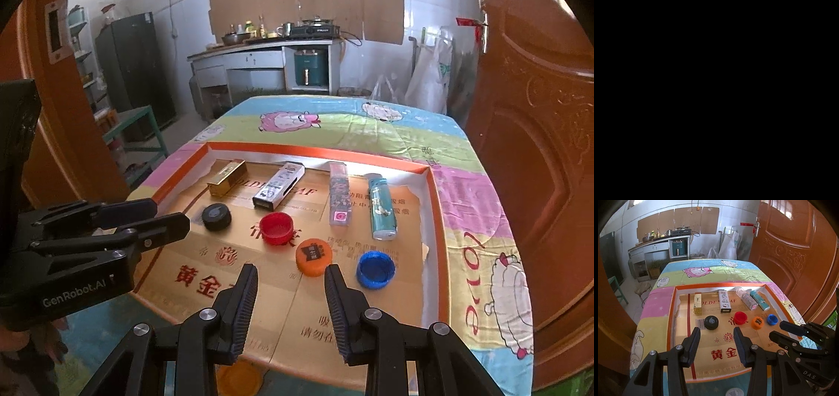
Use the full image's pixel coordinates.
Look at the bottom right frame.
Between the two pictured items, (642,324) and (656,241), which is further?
(656,241)

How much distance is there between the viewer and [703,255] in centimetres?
162.7

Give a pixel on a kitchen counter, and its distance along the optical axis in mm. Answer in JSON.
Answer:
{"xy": [658, 242], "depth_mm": 990}

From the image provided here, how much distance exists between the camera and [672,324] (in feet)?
0.573

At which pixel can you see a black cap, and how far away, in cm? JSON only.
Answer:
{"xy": [711, 322], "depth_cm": 18.4}

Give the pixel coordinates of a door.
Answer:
(794, 252)

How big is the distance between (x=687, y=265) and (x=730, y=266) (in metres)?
0.218

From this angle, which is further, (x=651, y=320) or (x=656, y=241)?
(x=656, y=241)

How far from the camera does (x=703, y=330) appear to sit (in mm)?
183

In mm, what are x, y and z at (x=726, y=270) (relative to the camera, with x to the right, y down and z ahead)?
(40, -160, 402)

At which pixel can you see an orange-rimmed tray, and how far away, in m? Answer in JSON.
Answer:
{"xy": [673, 305], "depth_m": 0.201}

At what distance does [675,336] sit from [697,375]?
8.7 cm

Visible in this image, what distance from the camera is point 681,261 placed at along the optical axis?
1.515 ft

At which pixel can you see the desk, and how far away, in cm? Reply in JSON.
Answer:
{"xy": [703, 272], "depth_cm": 36.9}

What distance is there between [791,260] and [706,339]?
2.316 ft

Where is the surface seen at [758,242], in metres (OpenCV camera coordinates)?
(0.416, -0.637, 0.709)

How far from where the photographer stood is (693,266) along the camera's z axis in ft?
1.347

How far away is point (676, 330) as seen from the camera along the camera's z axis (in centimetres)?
17.4

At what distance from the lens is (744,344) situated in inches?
3.27

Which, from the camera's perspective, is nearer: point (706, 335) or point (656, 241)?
point (706, 335)

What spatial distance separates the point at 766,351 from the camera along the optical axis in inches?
2.84

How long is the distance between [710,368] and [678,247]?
1693 mm
